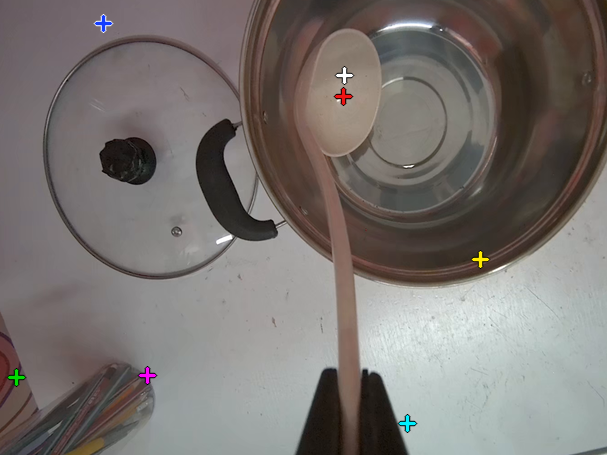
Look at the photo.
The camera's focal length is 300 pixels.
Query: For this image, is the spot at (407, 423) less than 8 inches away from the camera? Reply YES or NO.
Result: NO.
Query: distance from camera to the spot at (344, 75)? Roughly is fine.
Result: 9 inches.
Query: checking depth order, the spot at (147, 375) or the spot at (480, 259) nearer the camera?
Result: The spot at (480, 259).
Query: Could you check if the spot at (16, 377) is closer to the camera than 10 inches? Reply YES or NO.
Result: NO.
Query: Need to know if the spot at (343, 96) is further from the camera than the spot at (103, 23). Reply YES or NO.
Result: NO.
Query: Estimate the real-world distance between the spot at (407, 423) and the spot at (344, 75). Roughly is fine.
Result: 14 inches.
